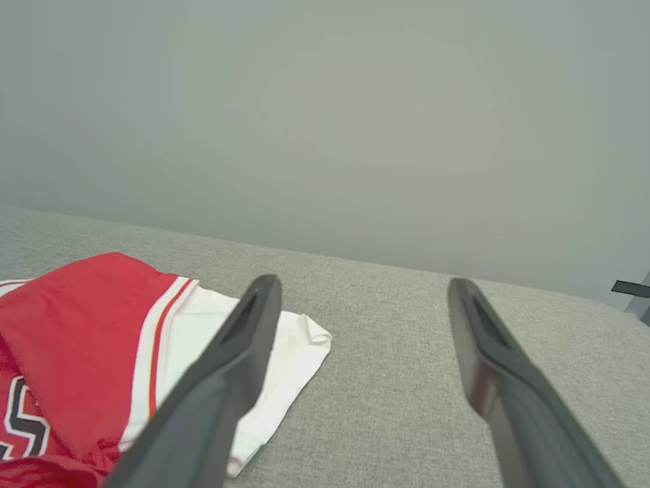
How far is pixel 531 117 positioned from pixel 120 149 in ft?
1.871

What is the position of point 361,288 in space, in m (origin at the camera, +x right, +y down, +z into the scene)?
(0.034, 0.041, 0.386)

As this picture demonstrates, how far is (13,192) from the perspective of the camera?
2.351 ft

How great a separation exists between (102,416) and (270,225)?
1.454 ft

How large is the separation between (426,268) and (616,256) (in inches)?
10.55

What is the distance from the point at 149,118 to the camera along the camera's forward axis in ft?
1.976

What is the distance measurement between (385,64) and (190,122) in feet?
0.912

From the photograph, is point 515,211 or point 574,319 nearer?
point 574,319

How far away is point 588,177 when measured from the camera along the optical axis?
1.728 feet

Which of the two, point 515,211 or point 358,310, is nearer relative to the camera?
point 358,310

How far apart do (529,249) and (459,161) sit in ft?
0.558

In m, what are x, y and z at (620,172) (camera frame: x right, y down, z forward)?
(0.378, -0.092, 0.515)

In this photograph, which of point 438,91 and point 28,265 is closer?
point 28,265

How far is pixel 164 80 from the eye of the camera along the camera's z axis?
570 millimetres

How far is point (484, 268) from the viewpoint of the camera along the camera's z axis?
2.030 ft

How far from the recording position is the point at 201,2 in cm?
51.3

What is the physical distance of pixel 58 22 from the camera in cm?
55.9

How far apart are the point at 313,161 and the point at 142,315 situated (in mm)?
356

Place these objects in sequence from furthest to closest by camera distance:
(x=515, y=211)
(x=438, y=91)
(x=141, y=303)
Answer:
1. (x=515, y=211)
2. (x=438, y=91)
3. (x=141, y=303)

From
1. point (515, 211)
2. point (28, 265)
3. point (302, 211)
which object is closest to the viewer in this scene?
point (28, 265)

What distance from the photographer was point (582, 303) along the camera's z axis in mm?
423

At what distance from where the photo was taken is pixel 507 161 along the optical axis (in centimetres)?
53.6

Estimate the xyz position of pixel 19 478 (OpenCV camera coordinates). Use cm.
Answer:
(-12.9, 9.9, 17.7)
